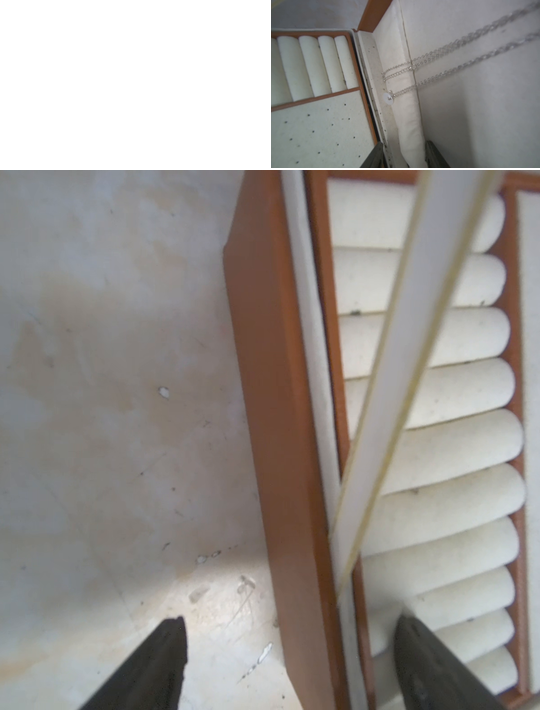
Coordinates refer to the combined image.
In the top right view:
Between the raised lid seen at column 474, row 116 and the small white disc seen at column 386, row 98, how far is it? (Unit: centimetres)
Roughly 8.1 cm.
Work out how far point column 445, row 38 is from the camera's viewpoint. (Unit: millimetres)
Roughly 66 mm.
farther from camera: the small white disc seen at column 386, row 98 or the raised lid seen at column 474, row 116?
The small white disc.
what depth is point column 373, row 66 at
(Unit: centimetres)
Roughly 10.9 cm.
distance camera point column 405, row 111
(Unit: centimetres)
Roughly 9.7 cm.
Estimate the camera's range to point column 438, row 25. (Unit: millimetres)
Roughly 68 mm.
